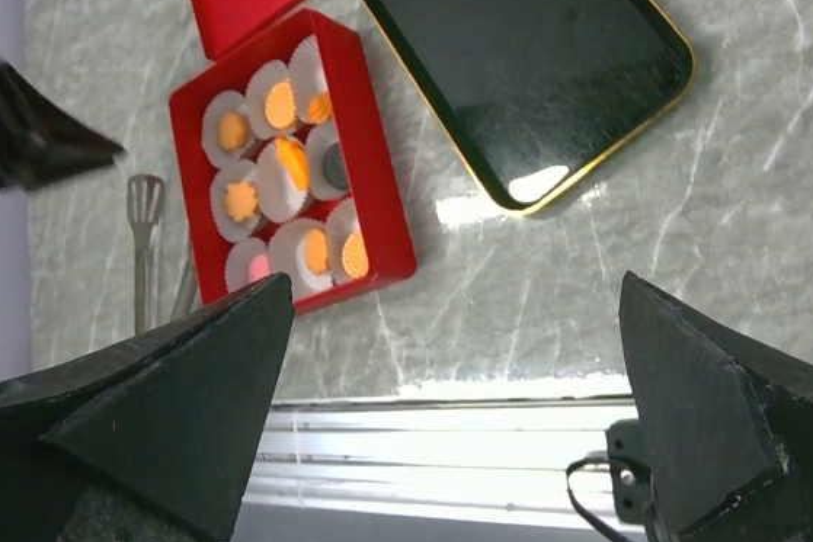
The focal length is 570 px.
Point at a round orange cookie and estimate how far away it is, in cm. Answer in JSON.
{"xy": [281, 106], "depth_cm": 56.2}
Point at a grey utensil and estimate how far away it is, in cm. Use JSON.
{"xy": [146, 189], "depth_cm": 67.6}
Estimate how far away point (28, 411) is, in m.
0.063
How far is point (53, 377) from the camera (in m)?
0.081
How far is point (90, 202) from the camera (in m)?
0.728
